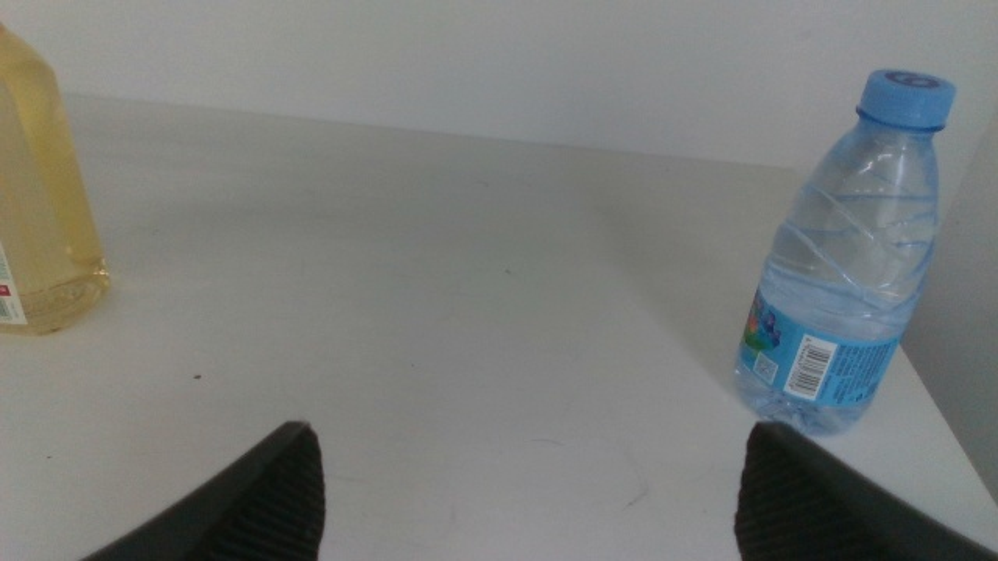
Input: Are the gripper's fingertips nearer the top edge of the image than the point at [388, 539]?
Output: Yes.
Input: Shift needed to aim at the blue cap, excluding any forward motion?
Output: Right: 145 millimeters / up: 42 millimeters.
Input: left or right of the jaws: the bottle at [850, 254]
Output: Right.
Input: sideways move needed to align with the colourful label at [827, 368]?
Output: Right: 138 millimeters.
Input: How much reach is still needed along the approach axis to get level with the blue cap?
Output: 172 millimeters.
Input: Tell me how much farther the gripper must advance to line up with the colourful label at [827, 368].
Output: 181 millimeters.
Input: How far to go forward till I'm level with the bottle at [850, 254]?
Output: 179 millimeters.
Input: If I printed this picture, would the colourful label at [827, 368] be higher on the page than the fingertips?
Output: Yes.
